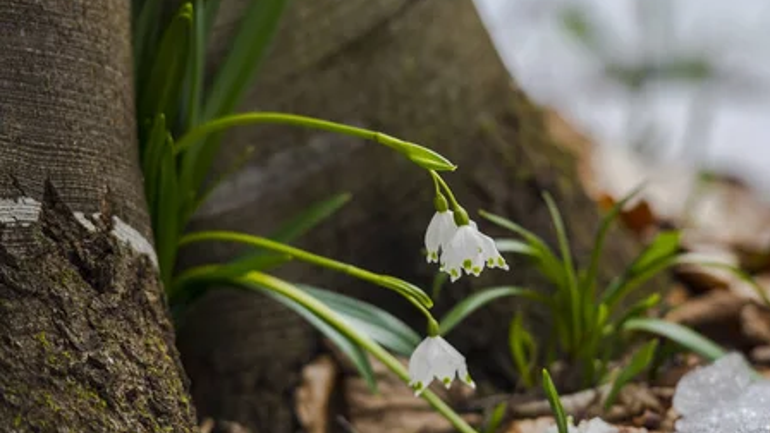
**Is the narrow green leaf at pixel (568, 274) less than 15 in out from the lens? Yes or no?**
no

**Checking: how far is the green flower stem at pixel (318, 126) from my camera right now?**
64.4 cm, roughly.

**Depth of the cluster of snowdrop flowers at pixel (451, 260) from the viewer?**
62.6 cm or so.

